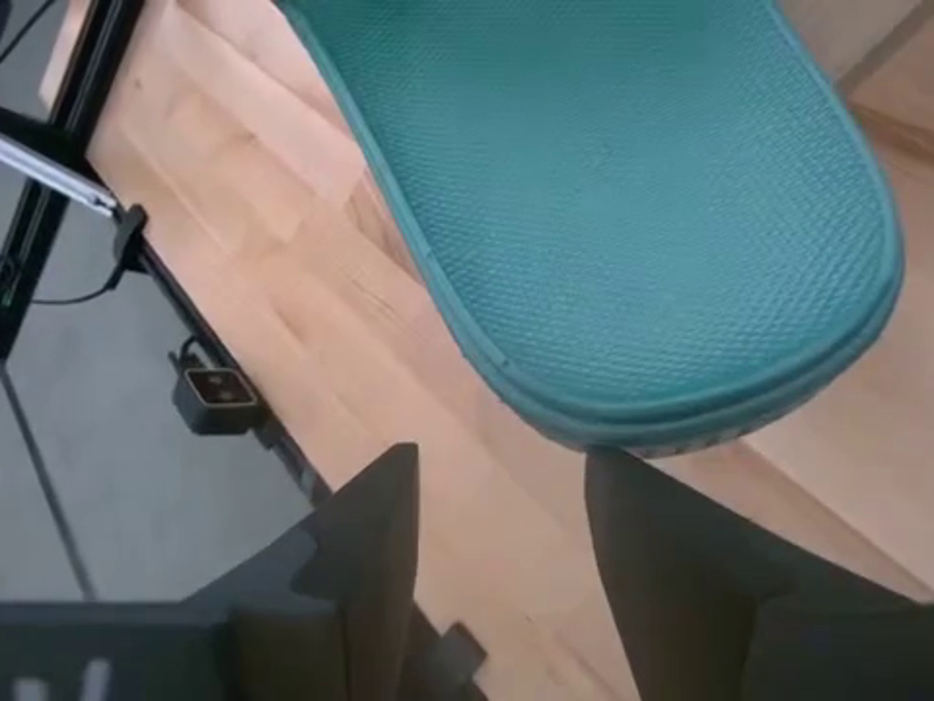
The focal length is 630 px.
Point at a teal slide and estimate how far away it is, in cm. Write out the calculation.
Pixel: (627, 174)
Endpoints: (419, 266), (812, 61)
Span in the image = √((812 - 419)² + (266 - 61)²) = 443 px
Real span ≈ 8.8 cm
Distance = focal length × real span / span in the image = 630 × 8.8 / 443 = 12.5 cm
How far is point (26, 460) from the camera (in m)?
2.84
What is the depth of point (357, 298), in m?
0.43
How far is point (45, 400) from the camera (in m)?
2.77
